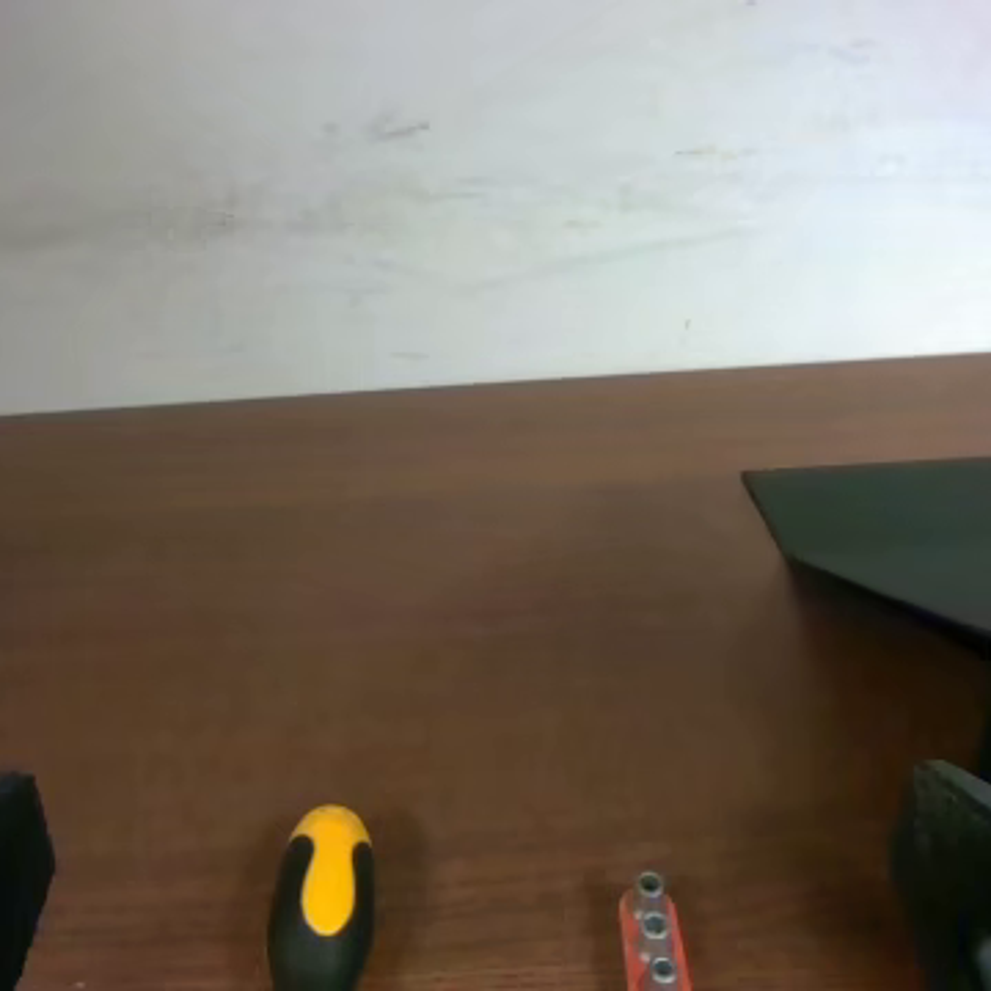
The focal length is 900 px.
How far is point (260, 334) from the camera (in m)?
0.596
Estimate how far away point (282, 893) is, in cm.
25.0
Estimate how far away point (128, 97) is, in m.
0.522
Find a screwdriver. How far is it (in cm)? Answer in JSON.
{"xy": [323, 904], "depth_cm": 24.5}
